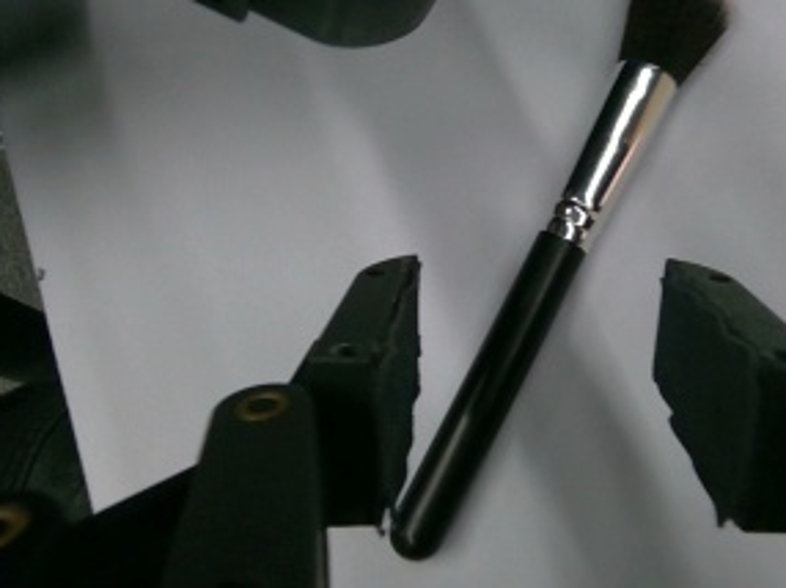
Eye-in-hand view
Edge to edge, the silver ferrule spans 0.013 metres.
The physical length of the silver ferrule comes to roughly 0.049 metres.
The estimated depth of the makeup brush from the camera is 0.150 metres.
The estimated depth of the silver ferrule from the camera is 0.146 metres.
